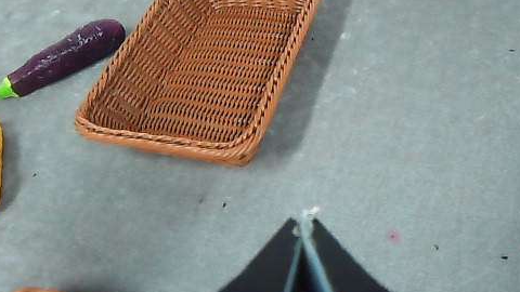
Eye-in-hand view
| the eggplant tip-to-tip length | 144 millimeters |
